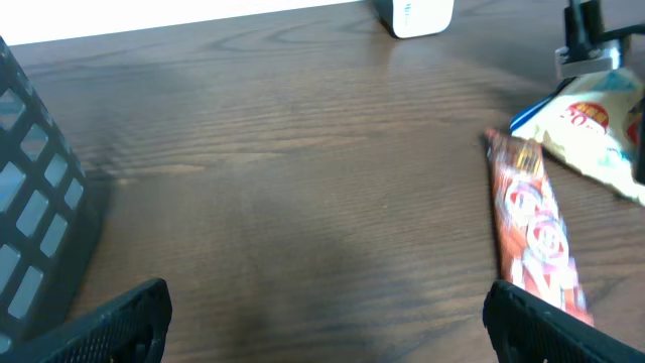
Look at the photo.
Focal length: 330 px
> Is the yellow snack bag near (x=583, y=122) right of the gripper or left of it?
right
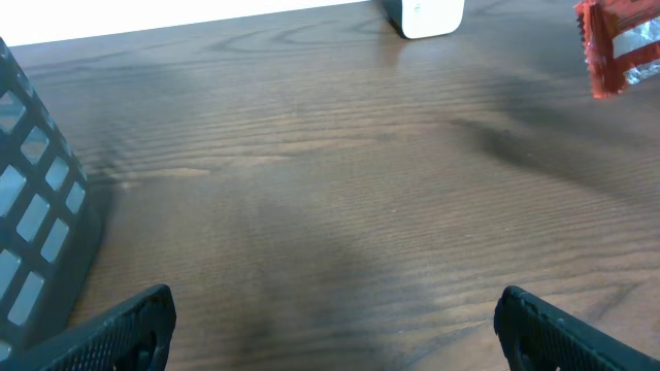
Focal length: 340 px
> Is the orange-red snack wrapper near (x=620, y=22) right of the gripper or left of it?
right
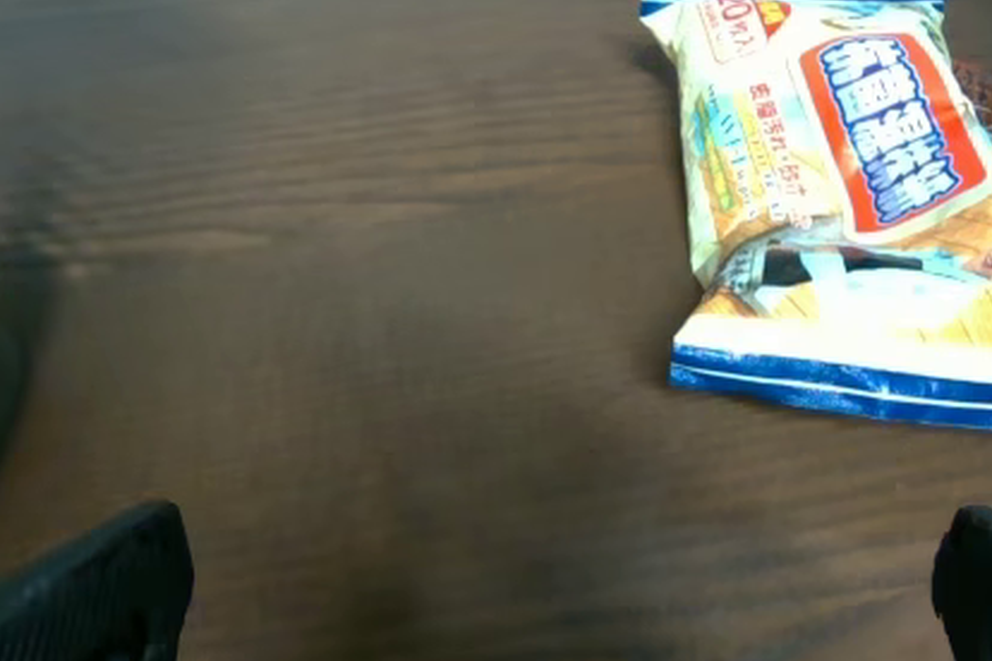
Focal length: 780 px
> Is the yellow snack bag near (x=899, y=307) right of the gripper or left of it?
right
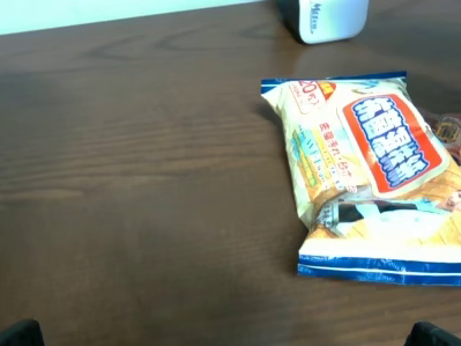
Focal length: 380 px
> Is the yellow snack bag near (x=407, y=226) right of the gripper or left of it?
right
